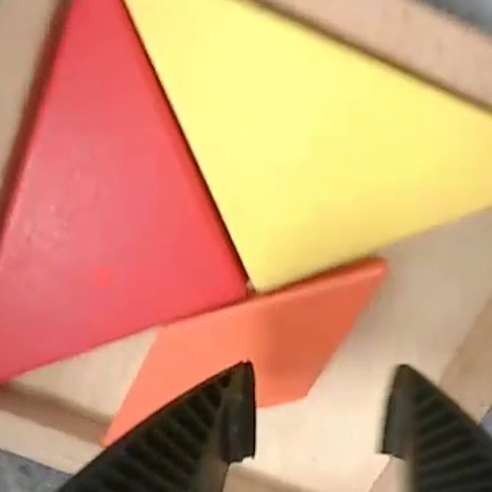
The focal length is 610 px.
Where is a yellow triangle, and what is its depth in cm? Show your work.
Position in the image: (332, 155)
Opposite edges: (250, 281), (356, 51)
Size in pixels = sqrt((356 - 250)^2 + (281 - 51)^2) = 253 px
Actual size: about 4.8 cm
Distance = focal length * actual size / size in pixels = 610 * 4.8 / 253 = 11.6 cm
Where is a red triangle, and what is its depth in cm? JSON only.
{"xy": [113, 247], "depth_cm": 12.3}
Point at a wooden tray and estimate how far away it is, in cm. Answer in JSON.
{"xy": [473, 288], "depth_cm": 13.2}
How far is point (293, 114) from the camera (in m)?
0.11
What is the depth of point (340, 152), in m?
0.12
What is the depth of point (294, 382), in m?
0.14
